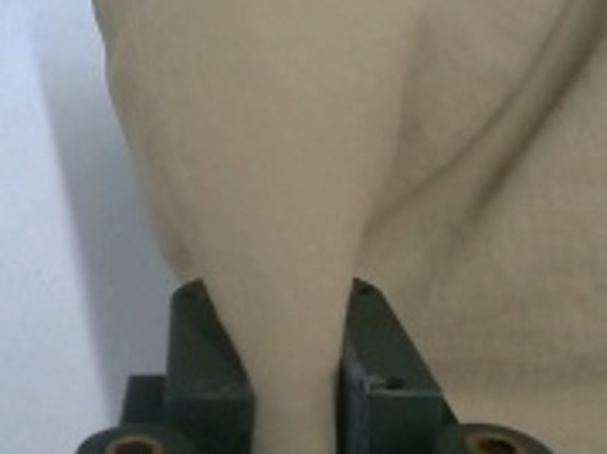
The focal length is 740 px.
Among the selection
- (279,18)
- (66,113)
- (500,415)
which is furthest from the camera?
(66,113)

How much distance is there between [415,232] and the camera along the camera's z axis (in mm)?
131

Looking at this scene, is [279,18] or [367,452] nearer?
[367,452]

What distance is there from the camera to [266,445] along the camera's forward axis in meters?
0.080

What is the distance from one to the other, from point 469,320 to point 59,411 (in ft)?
0.269

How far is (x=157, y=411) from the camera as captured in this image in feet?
0.269

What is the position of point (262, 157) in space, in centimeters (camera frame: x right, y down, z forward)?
(-0.5, -0.8, 9.0)

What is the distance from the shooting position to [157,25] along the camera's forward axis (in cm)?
9.5

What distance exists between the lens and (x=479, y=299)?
123 millimetres

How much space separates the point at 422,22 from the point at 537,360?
58 millimetres

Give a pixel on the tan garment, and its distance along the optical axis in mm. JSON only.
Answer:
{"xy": [588, 174], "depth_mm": 127}

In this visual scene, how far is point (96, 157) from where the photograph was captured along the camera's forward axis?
0.571 ft

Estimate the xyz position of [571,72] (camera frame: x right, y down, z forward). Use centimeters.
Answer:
(4.5, -2.6, 13.7)

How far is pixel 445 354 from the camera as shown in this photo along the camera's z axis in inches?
4.82

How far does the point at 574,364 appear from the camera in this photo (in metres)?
0.117

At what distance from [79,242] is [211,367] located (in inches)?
3.59

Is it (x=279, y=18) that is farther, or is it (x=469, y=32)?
(x=469, y=32)
